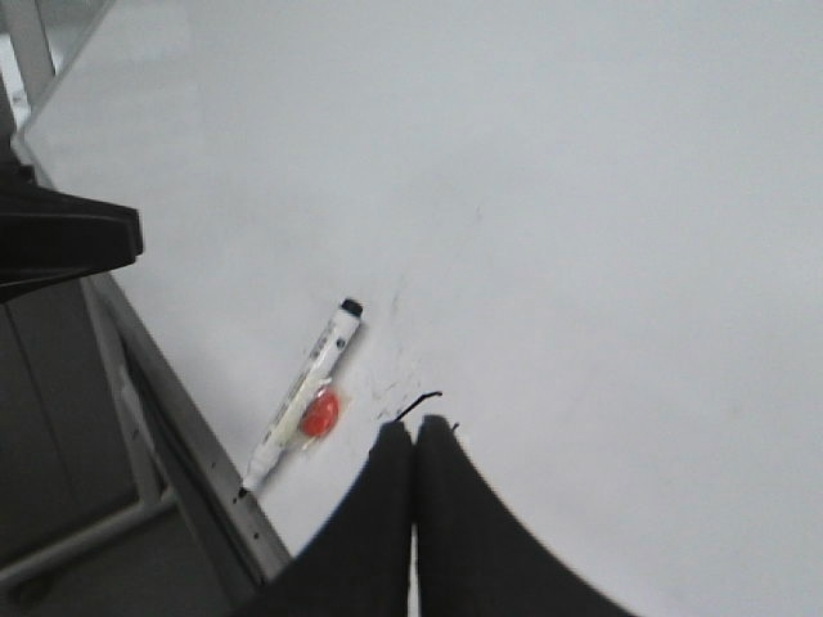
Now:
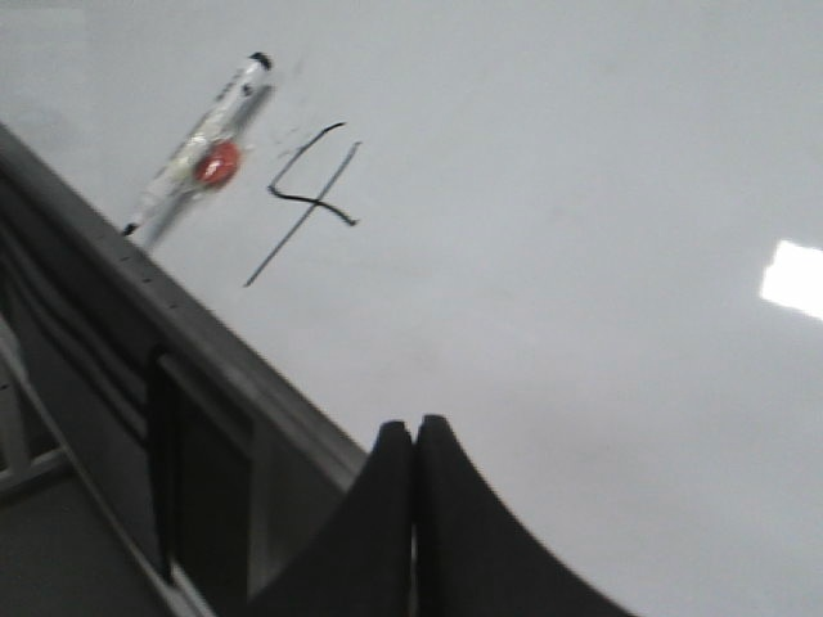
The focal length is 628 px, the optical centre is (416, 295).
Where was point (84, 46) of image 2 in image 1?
[192, 222]
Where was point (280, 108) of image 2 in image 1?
[378, 354]
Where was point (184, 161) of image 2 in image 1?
[287, 421]
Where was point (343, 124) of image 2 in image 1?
[441, 394]
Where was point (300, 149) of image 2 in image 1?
[398, 413]
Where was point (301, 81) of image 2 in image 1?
[398, 325]
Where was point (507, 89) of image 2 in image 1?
[617, 400]
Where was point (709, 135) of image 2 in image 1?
out of view
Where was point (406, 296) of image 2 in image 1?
out of view
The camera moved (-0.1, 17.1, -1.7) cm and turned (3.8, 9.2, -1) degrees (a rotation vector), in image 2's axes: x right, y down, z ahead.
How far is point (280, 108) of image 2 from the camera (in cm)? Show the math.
Match in image 1: (378, 354)
Lens distortion: small
Corrected for the turn = (378, 354) rotated by (-3.8, -9.2, 1) degrees = (273, 397)
Disparity in y = 397 − 108 = 289 px
Pixels from centre = 397 − 295 = 102 px
Depth = (focal length × move down − pixels from centre × move ahead) / disparity = (628 × 17.1 − 102 × (-1.7)) / 289 = (10738.8 − (-173.4)) / 289 = 10912.2 / 289 = 37.8 cm
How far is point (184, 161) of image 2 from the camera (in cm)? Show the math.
Match in image 1: (287, 421)
Lens distortion: small
Corrected for the turn = (287, 421) rotated by (-3.8, -9.2, 1) degrees = (171, 469)
Disparity in y = 469 − 161 = 308 px
Pixels from centre = 469 − 295 = 174 px
Depth = (focal length × move down − pixels from centre × move ahead) / disparity = (628 × 17.1 − 174 × (-1.7)) / 308 = (10738.8 − (-295.8)) / 308 = 11034.6 / 308 = 35.8 cm
